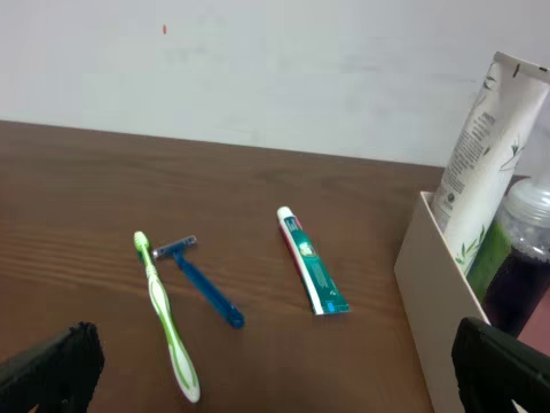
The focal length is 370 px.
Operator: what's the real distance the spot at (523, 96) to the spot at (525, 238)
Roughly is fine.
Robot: 10 centimetres.
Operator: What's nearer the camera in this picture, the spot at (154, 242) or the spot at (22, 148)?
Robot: The spot at (154, 242).
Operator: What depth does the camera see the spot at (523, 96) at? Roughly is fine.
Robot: 24 centimetres.
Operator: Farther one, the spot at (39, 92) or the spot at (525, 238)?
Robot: The spot at (39, 92).
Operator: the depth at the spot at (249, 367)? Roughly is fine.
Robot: 27 centimetres.
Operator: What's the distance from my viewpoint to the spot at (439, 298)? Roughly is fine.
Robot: 27 centimetres.
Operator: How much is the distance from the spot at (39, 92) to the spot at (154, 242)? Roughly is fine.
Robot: 40 centimetres.
